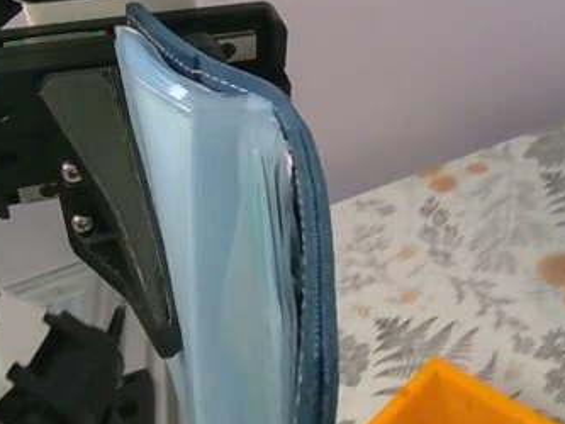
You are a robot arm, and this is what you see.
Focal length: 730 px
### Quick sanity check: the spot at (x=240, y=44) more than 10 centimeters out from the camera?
yes

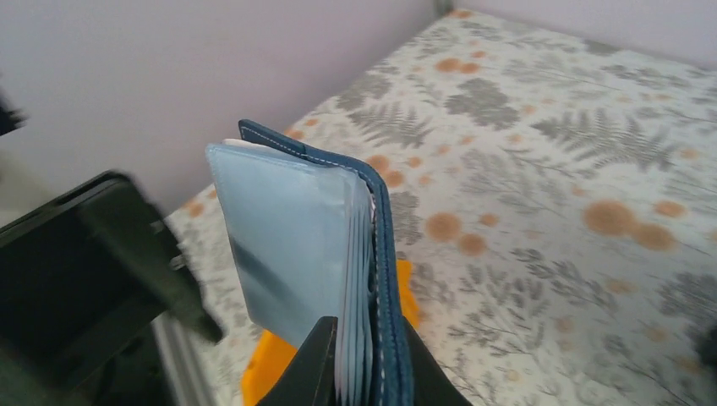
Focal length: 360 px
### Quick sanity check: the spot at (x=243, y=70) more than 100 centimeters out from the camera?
no

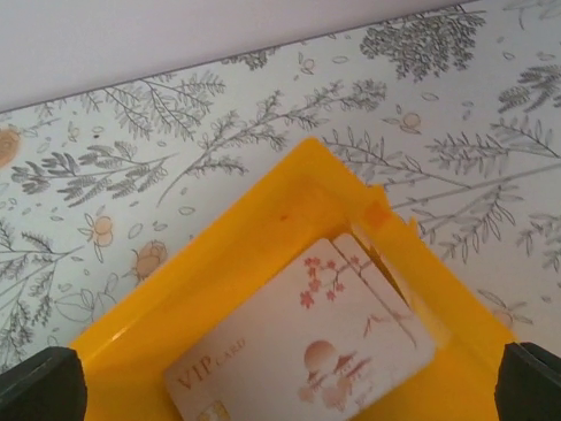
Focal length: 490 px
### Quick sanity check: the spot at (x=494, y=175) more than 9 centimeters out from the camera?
yes

